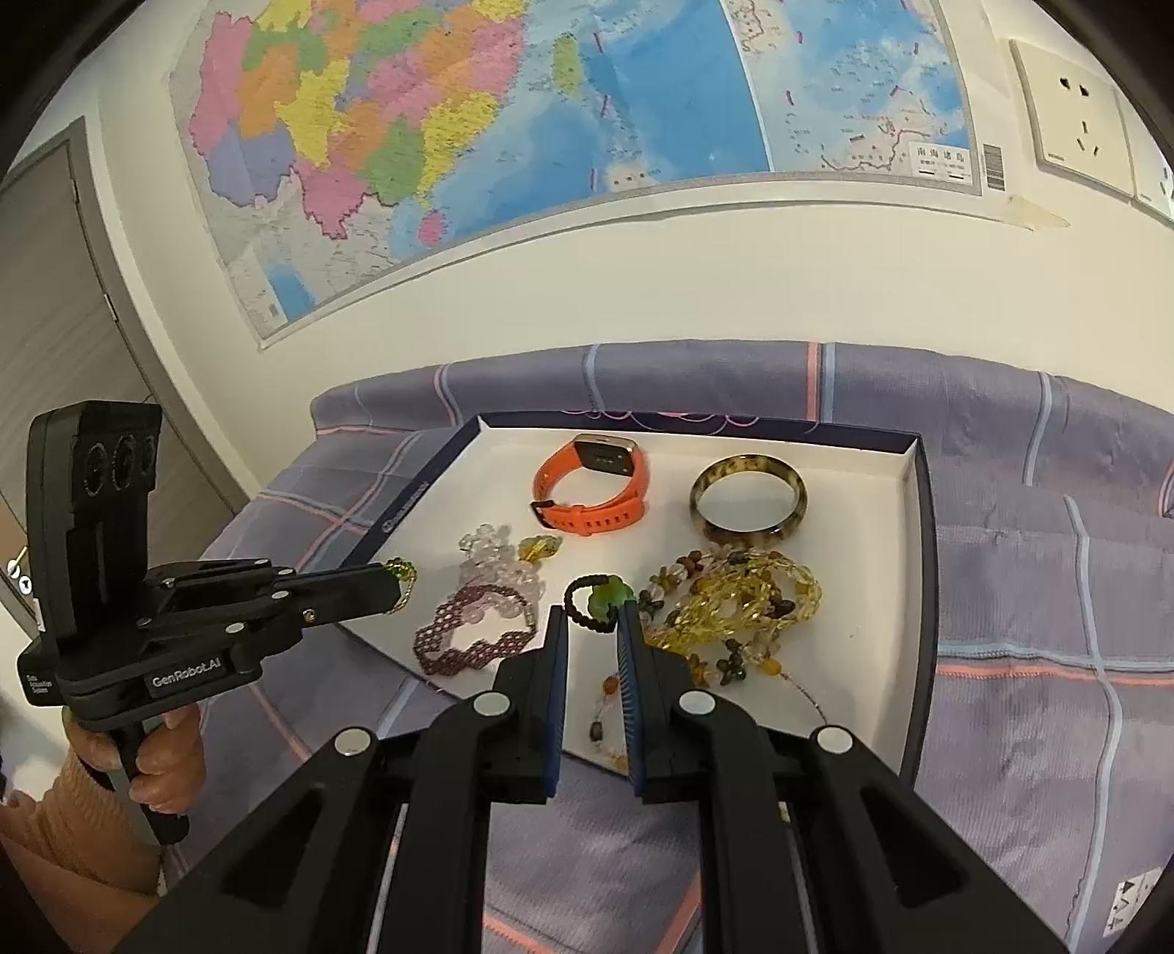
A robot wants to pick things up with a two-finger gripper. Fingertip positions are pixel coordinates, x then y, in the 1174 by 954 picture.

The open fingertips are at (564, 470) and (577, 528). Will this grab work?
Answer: No

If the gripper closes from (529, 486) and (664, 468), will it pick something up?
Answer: Yes

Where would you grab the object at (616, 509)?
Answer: [[526, 498], [663, 473]]

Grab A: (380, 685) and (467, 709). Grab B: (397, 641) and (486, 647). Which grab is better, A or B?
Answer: B

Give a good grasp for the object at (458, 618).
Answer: [[395, 641], [488, 647]]

